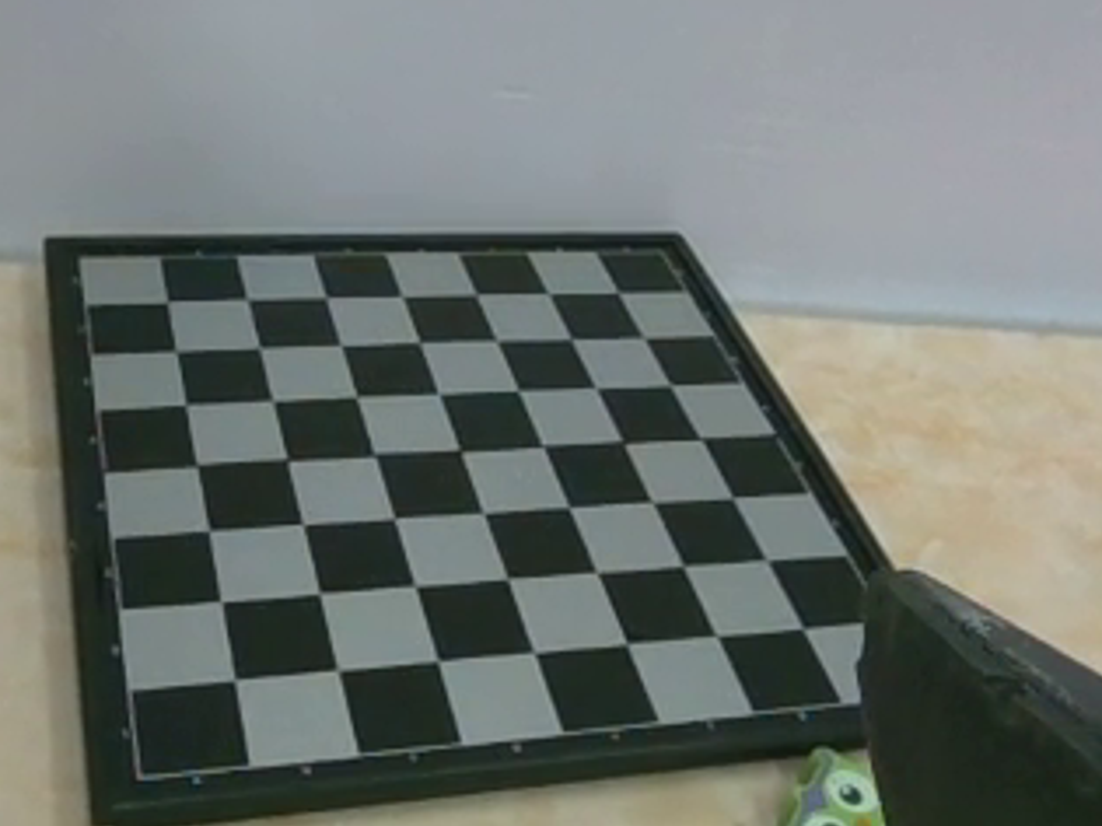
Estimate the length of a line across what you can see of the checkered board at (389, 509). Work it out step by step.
Real size ≈ 31.4 cm
Edges: (68, 536), (831, 473)
Size in the image = sqrt((831 - 68)^2 + (536 - 473)^2) = 766 px
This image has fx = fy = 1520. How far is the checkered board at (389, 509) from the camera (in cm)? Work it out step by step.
Depth = focal length * real size / size in the image = 1520 * 31.4 / 766 = 62.3 cm
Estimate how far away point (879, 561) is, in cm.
59.9
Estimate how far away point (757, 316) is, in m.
0.763
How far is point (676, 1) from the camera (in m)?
0.688
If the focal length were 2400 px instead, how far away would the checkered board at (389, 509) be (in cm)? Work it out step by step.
Depth = focal length * real size / size in the image = 2400 * 31.4 / 766 = 98.4 cm
